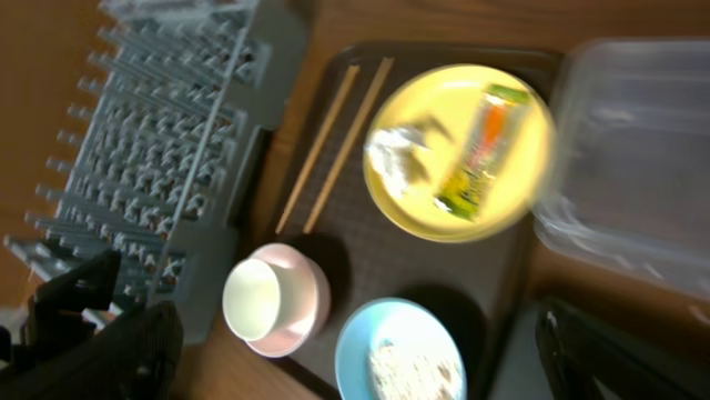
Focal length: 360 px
Query: What's the forward offset of the yellow plate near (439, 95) from the fingertips along the tool axis?
Options: 16.2 cm | 33.8 cm | 70.5 cm | 7.8 cm
Result: 33.8 cm
Query: Is the target, the yellow plate, left or right of where the fingers are?
Options: right | left
Result: right
Query: To center the gripper on the white cup, go left or right?
Options: right | left
Result: left
Query: Suppose you drive the end effector forward by 9.1 cm. Would you still come up short of the white cup?
Options: Yes | No
Result: Yes
